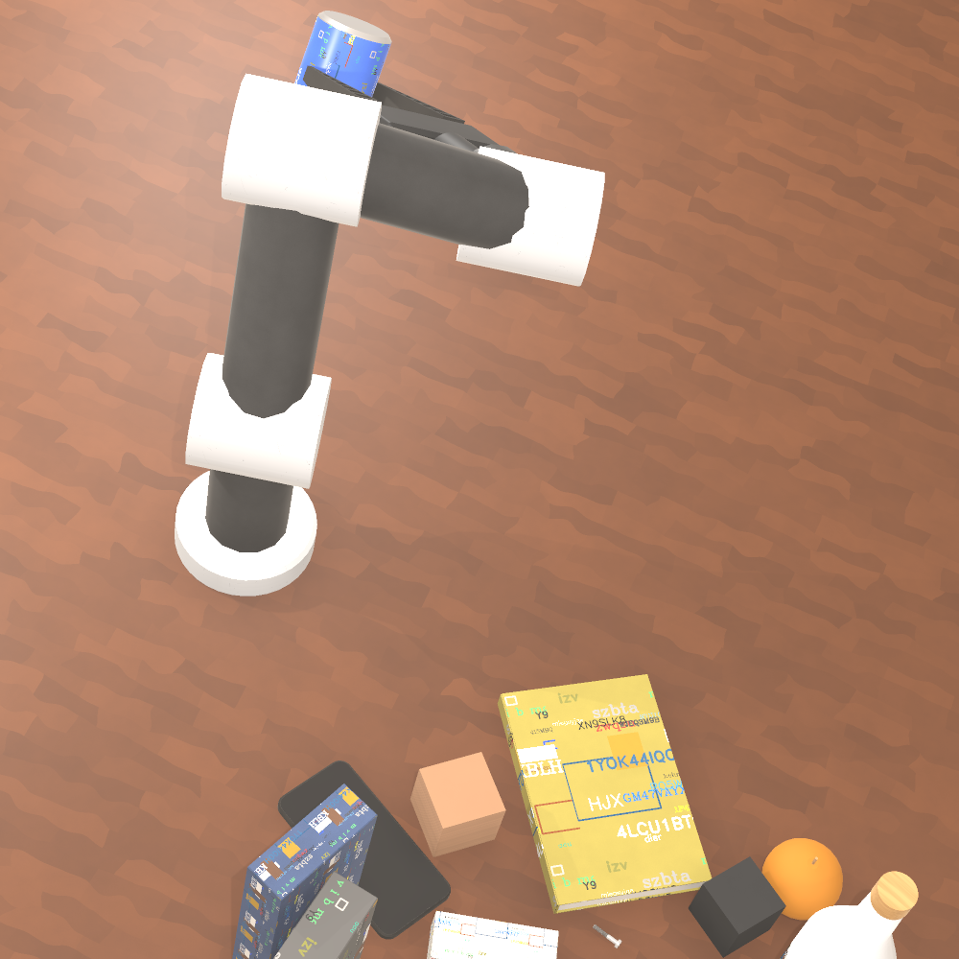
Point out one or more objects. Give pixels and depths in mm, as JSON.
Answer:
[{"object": "block", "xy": [736, 906], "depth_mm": 1700}, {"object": "book", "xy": [602, 793], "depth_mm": 1778}]

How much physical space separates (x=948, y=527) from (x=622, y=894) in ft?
1.814

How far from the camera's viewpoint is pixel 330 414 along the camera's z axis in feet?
6.524

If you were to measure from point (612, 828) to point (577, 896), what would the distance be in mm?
73

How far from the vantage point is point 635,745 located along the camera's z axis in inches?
71.29

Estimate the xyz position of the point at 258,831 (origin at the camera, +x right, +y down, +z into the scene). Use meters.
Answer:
(-0.187, 0.298, 1.725)

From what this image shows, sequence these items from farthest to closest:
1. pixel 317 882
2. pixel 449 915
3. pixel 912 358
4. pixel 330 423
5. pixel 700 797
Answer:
pixel 912 358
pixel 330 423
pixel 700 797
pixel 449 915
pixel 317 882

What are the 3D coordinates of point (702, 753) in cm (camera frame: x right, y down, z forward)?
(20.1, 24.7, 183.8)

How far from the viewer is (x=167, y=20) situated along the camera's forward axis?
226.4 centimetres

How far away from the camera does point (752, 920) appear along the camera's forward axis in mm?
1695

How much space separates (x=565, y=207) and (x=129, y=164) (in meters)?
0.644

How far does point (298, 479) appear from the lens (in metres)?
1.720

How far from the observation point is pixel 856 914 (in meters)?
1.488

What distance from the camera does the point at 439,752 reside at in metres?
1.796

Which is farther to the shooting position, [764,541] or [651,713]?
[764,541]

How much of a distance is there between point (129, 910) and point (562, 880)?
0.361 meters

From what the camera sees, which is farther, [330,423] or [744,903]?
[330,423]

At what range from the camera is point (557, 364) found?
2.071 metres
